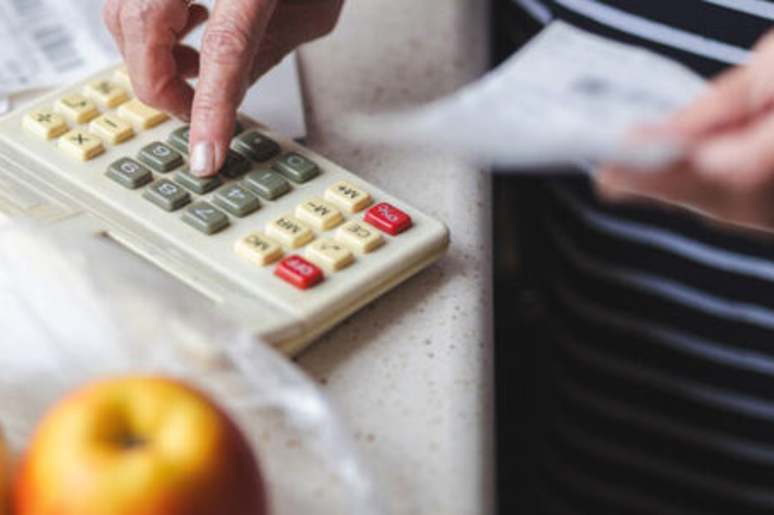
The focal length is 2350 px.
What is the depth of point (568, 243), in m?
1.053
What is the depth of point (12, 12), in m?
1.003
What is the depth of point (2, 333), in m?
0.777
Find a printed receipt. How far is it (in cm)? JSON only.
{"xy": [554, 106], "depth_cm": 72.0}
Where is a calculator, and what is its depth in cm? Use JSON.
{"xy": [183, 212], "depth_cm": 85.4}
